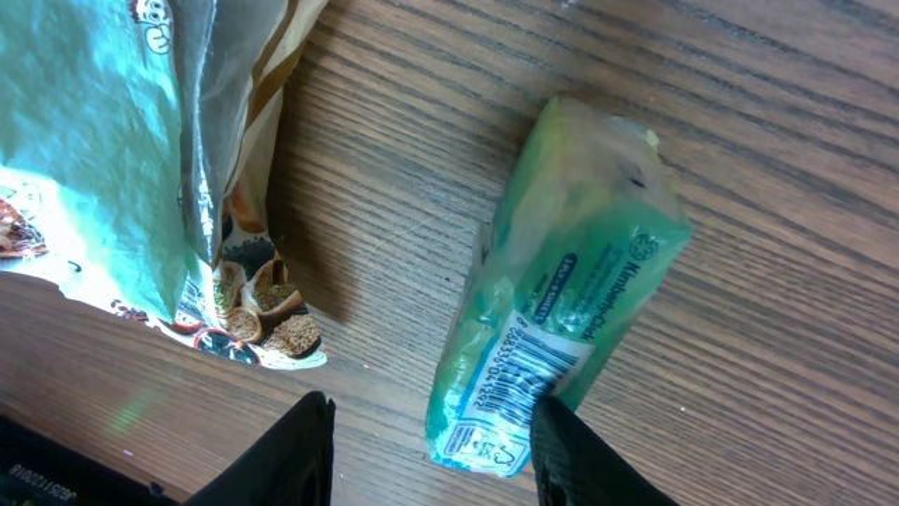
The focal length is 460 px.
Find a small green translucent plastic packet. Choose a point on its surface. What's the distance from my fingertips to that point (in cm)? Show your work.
Where the fingertips would meet: at (444, 418), depth ~ 9.5 cm
Small green translucent plastic packet: at (585, 239), depth ~ 7.3 cm
Forward = object depth - fingertip depth = 7.3 - 9.5 = -2.2 cm
Right of the fingertips ~ 2.3 cm
Down from the fingertips ~ -3.7 cm
Total distance = sqrt(forward**2 + right**2 + down**2) = sqrt((-2.2)**2 + 2.3**2 + (-3.7)**2) = 4.9 cm
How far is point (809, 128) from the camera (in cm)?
9.7
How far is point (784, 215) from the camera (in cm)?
10.7
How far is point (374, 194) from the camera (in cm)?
13.7
